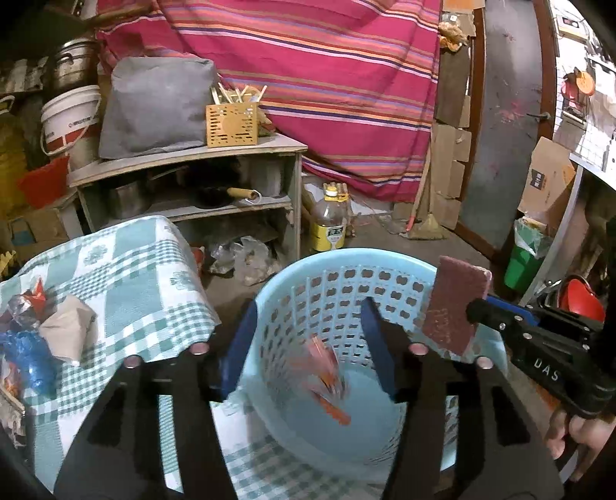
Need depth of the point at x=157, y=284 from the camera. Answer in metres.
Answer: 0.234
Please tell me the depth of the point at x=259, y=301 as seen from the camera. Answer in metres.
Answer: 0.201
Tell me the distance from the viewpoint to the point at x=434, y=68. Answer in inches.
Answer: 39.5
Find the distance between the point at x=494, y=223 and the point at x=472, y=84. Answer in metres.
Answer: 0.907
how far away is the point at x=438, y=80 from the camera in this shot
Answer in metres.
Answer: 1.095
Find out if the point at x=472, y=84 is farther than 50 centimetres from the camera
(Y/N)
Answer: Y
